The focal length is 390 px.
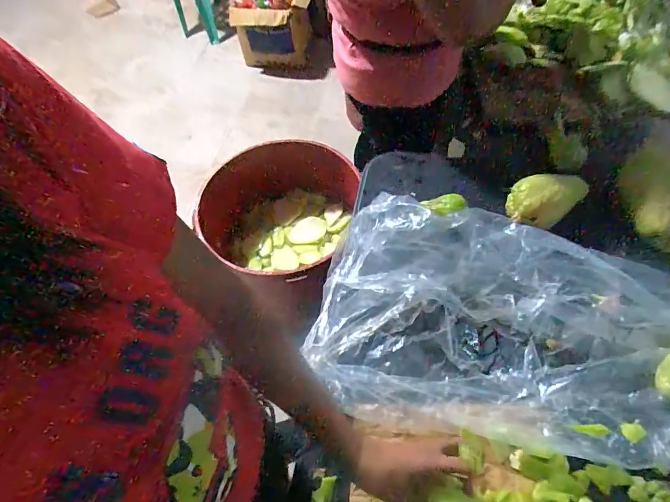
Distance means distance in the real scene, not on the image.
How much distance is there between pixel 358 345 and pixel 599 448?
34.1cm

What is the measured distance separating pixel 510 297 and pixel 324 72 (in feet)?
6.736

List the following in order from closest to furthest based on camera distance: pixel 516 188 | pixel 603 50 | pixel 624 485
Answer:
pixel 624 485 < pixel 516 188 < pixel 603 50

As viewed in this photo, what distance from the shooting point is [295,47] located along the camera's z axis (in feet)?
7.338

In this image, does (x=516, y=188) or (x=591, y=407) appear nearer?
(x=591, y=407)

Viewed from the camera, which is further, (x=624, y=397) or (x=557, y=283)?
(x=557, y=283)

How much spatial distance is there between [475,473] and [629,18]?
1.140 m

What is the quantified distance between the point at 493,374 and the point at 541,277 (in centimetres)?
17.0

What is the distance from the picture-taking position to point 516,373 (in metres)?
0.551

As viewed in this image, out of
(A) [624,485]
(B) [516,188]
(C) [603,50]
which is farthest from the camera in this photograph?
(C) [603,50]

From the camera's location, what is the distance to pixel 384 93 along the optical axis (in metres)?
0.880

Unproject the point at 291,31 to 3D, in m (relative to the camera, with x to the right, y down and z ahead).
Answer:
(-0.235, -1.200, 2.122)

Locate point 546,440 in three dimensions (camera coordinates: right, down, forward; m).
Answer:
(0.278, 0.250, 0.492)

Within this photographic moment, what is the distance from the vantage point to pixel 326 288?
635mm

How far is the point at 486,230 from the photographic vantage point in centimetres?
62.2

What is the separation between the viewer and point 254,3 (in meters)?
1.999

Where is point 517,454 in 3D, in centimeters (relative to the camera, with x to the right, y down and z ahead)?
(24.9, 27.7, 51.0)

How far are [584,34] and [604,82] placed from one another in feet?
0.552

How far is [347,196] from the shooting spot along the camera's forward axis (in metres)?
1.204

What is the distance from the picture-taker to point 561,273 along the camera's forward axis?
0.581m

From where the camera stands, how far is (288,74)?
245.1cm

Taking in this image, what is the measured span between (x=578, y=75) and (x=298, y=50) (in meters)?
1.720

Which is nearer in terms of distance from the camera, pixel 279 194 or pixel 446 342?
pixel 446 342
